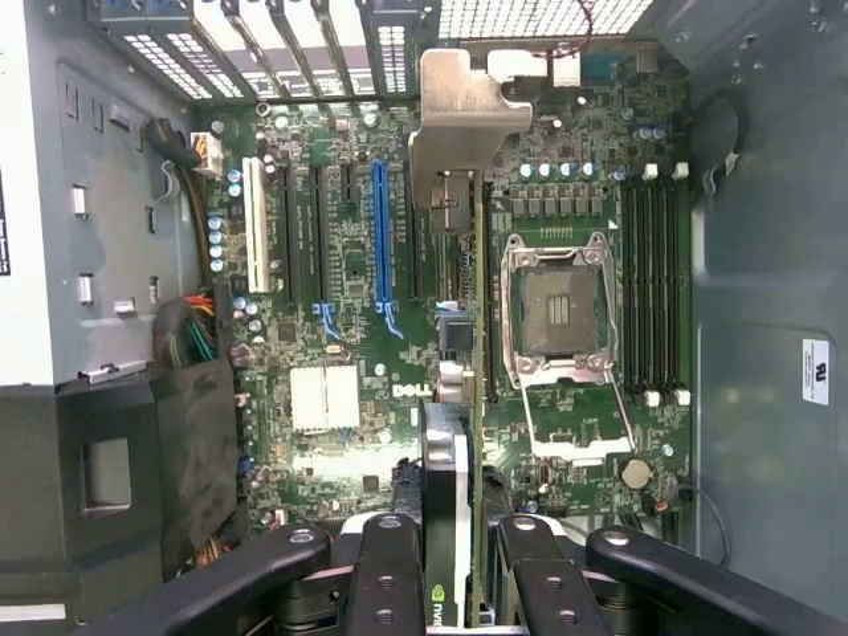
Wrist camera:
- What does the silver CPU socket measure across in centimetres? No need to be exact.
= 8
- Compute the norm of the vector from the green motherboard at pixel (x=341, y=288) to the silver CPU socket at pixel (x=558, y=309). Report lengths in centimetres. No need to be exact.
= 15
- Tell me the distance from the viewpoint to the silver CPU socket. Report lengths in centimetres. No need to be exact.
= 35
